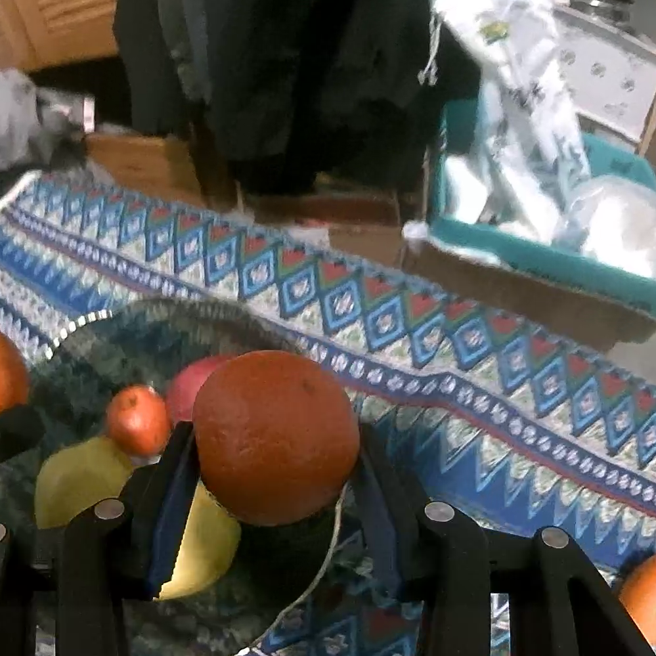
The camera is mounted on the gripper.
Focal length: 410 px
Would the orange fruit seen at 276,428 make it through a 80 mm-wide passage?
Yes.
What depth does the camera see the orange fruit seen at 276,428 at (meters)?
0.09
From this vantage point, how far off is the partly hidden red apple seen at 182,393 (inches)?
9
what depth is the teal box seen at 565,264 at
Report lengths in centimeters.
33
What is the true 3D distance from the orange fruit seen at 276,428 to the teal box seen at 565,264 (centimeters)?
39
